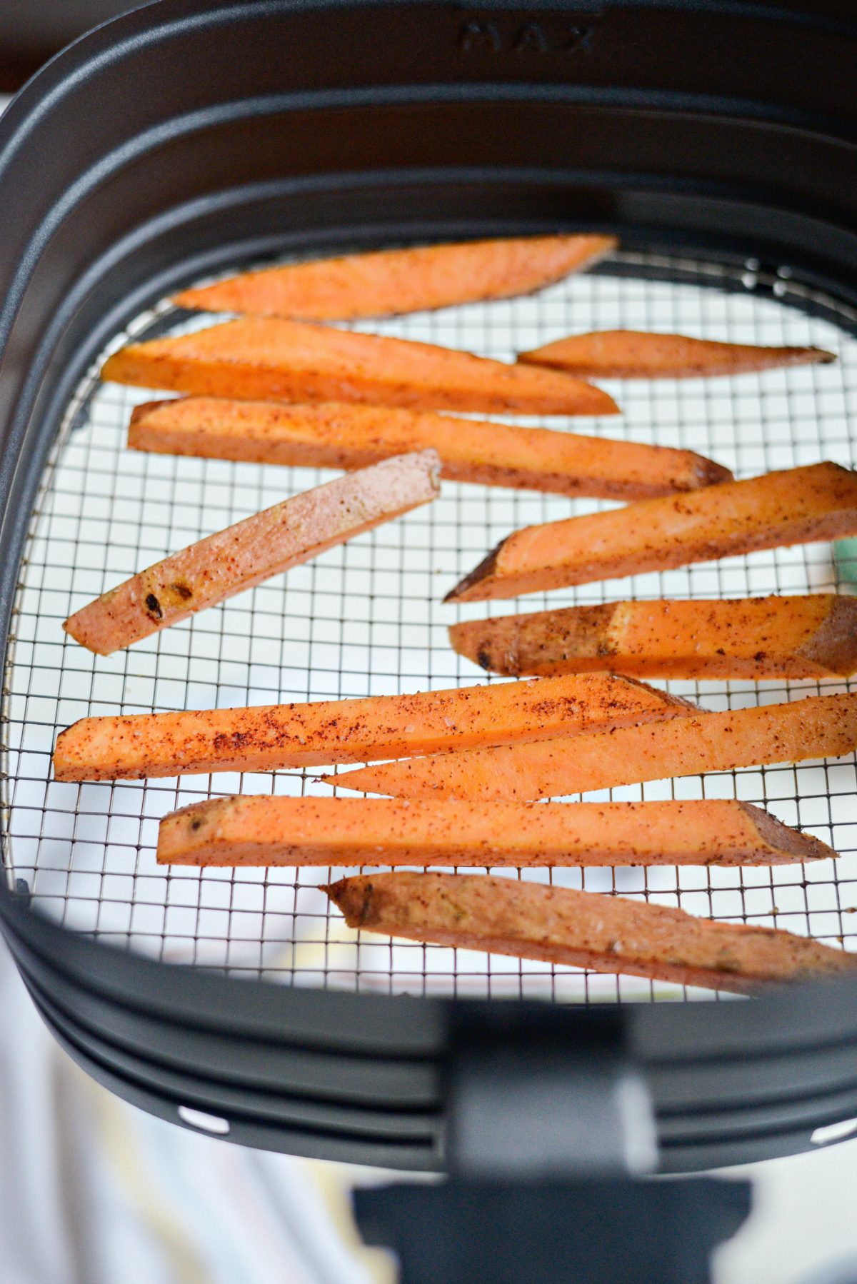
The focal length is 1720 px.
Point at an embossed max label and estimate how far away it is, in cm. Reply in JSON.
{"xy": [528, 35], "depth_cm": 39.5}
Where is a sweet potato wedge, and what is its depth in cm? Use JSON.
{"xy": [477, 831], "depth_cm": 34.4}
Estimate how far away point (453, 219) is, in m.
0.43
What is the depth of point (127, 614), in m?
0.37
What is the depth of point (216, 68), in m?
0.40
